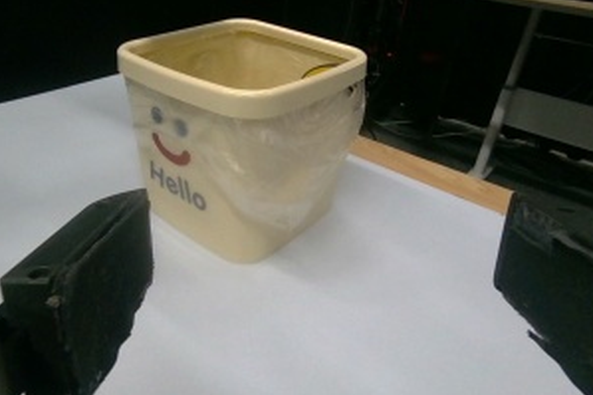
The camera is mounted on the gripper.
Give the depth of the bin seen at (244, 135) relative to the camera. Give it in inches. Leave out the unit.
11.2
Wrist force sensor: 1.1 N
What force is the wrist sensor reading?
The wrist force sensor reads 1.1 N.
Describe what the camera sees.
A cream-coloured container with a smiley face and the word "Hello" on its side stands on a white surface, with what looks like clear plastic hanging over one side. Two dark gripper fingers come in from the left and right edges. The background is mostly dark, with part of a table or stand at the upper right.
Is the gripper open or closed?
Open, with its fingers wide apart
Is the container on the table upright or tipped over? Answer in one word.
Upright
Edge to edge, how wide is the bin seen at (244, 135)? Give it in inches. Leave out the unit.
7.6
